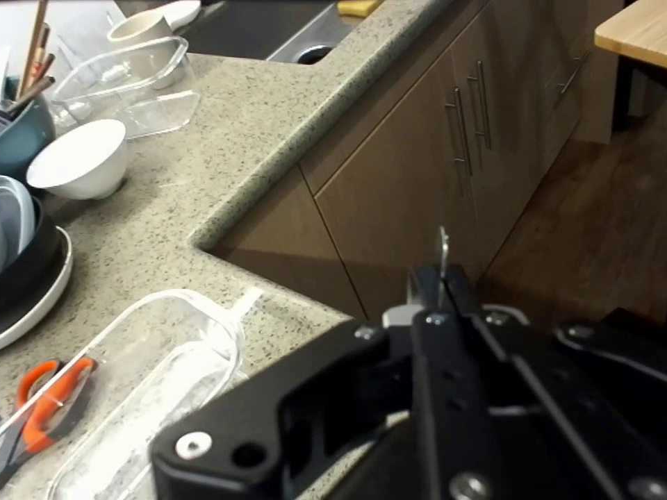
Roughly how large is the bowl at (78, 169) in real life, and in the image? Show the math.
Real span ~ 11.6 cm
Edge pixels: (34, 159), (126, 159)
Span in the image = 126 - 34 = 92 px
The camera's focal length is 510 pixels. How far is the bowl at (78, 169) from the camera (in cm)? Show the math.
Distance from the camera = focal length * real span / span in the image = 510 * 11.6 / 92 = 64.3 cm
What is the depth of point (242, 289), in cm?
46.3
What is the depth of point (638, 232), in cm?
141.3
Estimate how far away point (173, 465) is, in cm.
8.1
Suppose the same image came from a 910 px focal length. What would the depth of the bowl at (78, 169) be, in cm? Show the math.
Distance from the camera = focal length * real span / span in the image = 910 * 11.6 / 92 = 114.7 cm
